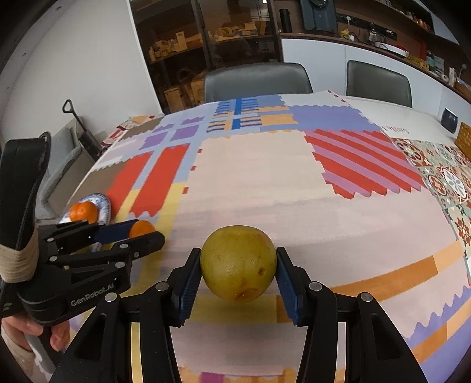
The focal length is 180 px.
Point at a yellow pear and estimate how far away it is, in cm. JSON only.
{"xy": [238, 255], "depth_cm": 8.9}
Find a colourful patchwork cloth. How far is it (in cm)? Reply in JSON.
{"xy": [370, 210], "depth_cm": 17.0}
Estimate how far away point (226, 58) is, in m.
0.914
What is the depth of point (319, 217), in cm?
18.0
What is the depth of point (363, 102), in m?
0.411
